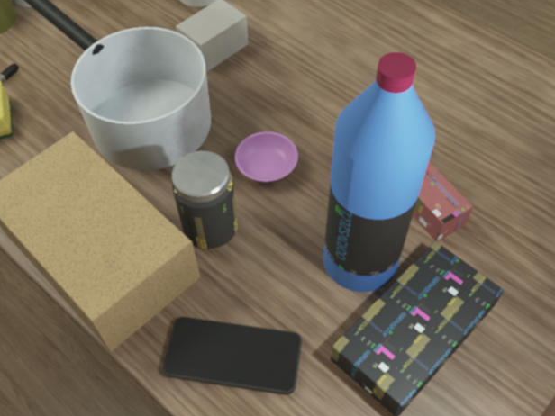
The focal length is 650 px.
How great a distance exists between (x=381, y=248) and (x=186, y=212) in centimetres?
21.8

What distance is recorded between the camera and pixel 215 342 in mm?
713

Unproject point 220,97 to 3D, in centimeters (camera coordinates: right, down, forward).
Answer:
(-8.1, -15.7, 92.7)

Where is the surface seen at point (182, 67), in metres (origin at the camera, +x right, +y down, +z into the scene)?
(-0.132, -0.195, 0.910)

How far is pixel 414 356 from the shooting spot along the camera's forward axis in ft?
2.19

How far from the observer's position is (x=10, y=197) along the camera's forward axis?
734mm

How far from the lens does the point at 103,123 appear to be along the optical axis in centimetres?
78.9

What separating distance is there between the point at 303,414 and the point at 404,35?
593 mm

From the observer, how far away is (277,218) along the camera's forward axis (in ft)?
2.67

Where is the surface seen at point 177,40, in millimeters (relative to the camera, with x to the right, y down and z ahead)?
(-133, -223, 871)

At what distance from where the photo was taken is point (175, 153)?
2.772 ft

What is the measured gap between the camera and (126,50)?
89.2 centimetres

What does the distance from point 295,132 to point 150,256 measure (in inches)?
11.74

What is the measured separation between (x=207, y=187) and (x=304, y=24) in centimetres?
42.0

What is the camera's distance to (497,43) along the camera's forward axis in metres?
0.98

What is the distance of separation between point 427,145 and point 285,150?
317 mm

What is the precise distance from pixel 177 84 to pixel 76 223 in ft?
1.01

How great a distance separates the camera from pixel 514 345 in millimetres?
716
